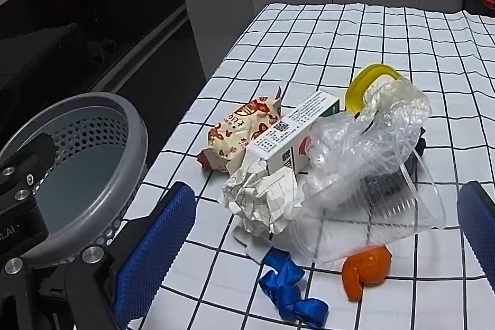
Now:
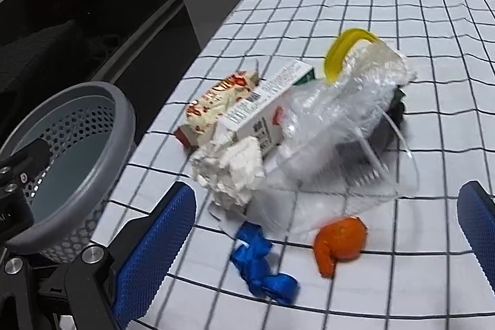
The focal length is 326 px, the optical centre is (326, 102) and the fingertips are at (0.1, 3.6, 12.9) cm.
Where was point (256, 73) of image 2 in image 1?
[278, 100]
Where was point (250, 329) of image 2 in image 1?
out of view
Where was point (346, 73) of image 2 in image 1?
[372, 107]
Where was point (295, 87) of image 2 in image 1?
[323, 118]
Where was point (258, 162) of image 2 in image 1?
[296, 193]
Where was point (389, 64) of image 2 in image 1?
[416, 102]
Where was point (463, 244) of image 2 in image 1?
[477, 269]
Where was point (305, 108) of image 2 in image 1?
[336, 140]
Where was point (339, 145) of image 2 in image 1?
[367, 178]
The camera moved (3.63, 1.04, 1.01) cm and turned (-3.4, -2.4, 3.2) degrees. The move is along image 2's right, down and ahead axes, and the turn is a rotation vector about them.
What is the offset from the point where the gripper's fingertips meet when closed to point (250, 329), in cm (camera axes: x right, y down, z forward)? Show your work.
Match in image 1: out of view, so can't triangulate
Estimated depth ≈ 17.4 cm
Right of the camera ≈ -5.0 cm
Down from the camera ≈ 15.1 cm
From the fingertips = (right, down, depth) - fingertips = (-5.0, 15.1, 17.4) - (0.1, 3.6, 12.9) = (-5.1, 11.5, 4.5) cm
Would the fingertips close on that exact spot? no
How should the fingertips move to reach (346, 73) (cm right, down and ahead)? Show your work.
Match in image 1: (372, 107)
Lens distortion: small
With the camera's turn undone = (372, 107) rotated by (3.4, 2.4, -3.2) degrees = (386, 85)
Disparity in x = 386 - 346 = 40 px
Pixels from centre = 386 - 326 = 60 px
Depth = (focal length · move right - pixels from centre · move ahead) / disparity = (326 · 3.63 - 60 · 1.01) / 40 = (1183.38 - 60.6) / 40 = 1122.78 / 40 = 28.1 cm
Right of the camera = (x - centre x) · depth / focal length = (346 - 326) · 28.1 / 326 = 1.7 cm
Down from the camera = (y - centre y) · depth / focal length = (73 - 102) · 28.1 / 326 = -2.5 cm
From the fingertips = (right, down, depth) - fingertips = (1.7, -2.5, 28.1) - (0.1, 3.6, 12.9) = (1.6, -6.1, 15.2) cm
Would the fingertips close on that exact spot? no
